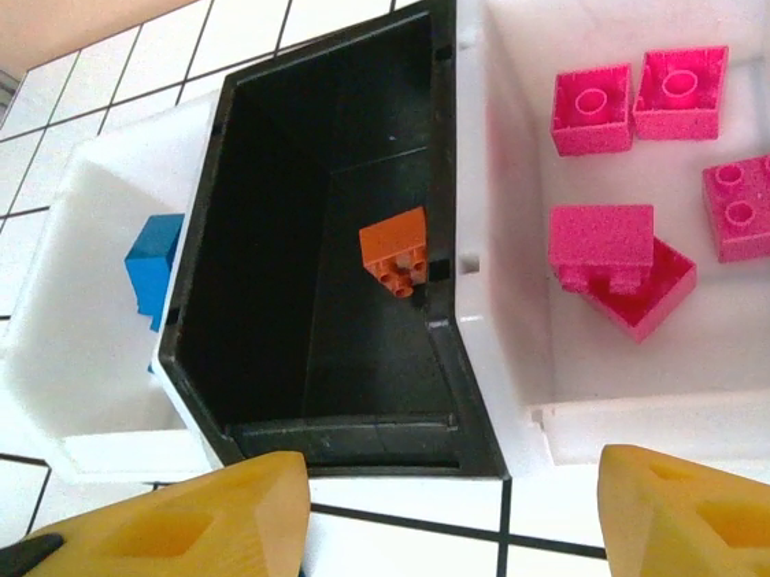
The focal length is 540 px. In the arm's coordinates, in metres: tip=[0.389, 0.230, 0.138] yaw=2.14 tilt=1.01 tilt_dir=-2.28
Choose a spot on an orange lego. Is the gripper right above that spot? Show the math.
Orange lego: pixel (393, 241)
Going straight down, the gripper lands at: (599, 518)
Gap right in the picture: about -0.062 m
Gap up in the picture: about 0.110 m
Picture right, in the arm's axes = (cos(yaw), sin(yaw)) = (cos(2.14), sin(2.14)) = (-0.539, 0.842)
Picture up, in the arm's axes = (-sin(yaw), cos(yaw)) = (-0.842, -0.539)
Move = gap right * picture right + gap up * picture up = -0.062 * (-0.539, 0.842) + 0.110 * (-0.842, -0.539) = (-0.059, -0.111) m
Goal = tip + move = (0.389, 0.230) + (-0.059, -0.111) = (0.330, 0.119) m
Distance to move = sqrt((-0.059)^2 + (-0.111)^2) = 0.126 m
Lined up (within 0.02 m)? 0.126 >= 0.02, so no
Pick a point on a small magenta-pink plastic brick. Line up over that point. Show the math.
Small magenta-pink plastic brick: pixel (762, 207)
Going straight down, the gripper lands at: (599, 518)
Gap right in the picture: about 0.076 m
Gap up in the picture: about 0.095 m
Picture right, in the arm's axes = (cos(yaw), sin(yaw)) = (cos(2.14), sin(2.14)) = (-0.539, 0.842)
Picture up, in the arm's axes = (-sin(yaw), cos(yaw)) = (-0.842, -0.539)
Move = gap right * picture right + gap up * picture up = 0.076 * (-0.539, 0.842) + 0.095 * (-0.842, -0.539) = (-0.121, 0.013) m
Goal = tip + move = (0.389, 0.230) + (-0.121, 0.013) = (0.268, 0.243) m
Distance to move = sqrt((-0.121)^2 + 0.013^2) = 0.122 m
Already lined up (within 0.02 m)? 0.122 >= 0.02, so no
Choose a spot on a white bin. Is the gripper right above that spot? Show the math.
White bin: pixel (102, 420)
Going straight down, the gripper lands at: (599, 518)
Gap right in the picture: about -0.251 m
Gap up in the picture: about 0.057 m
Picture right, in the arm's axes = (cos(yaw), sin(yaw)) = (cos(2.14), sin(2.14)) = (-0.539, 0.842)
Picture up, in the arm's axes = (-sin(yaw), cos(yaw)) = (-0.842, -0.539)
Move = gap right * picture right + gap up * picture up = -0.251 * (-0.539, 0.842) + 0.057 * (-0.842, -0.539) = (0.087, -0.242) m
Goal = tip + move = (0.389, 0.230) + (0.087, -0.242) = (0.476, -0.012) m
Distance to move = sqrt(0.087^2 + (-0.242)^2) = 0.257 m
Lined up (within 0.02 m)? 0.257 >= 0.02, so no
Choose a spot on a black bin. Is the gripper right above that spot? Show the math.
Black bin: pixel (288, 351)
Going straight down, the gripper lands at: (599, 518)
Gap right in the picture: about -0.129 m
Gap up in the picture: about 0.077 m
Picture right, in the arm's axes = (cos(yaw), sin(yaw)) = (cos(2.14), sin(2.14)) = (-0.539, 0.842)
Picture up, in the arm's axes = (-sin(yaw), cos(yaw)) = (-0.842, -0.539)
Move = gap right * picture right + gap up * picture up = -0.129 * (-0.539, 0.842) + 0.077 * (-0.842, -0.539) = (0.005, -0.150) m
Goal = tip + move = (0.389, 0.230) + (0.005, -0.150) = (0.394, 0.080) m
Distance to move = sqrt(0.005^2 + (-0.150)^2) = 0.150 m
Lined up (within 0.02 m)? 0.150 >= 0.02, so no
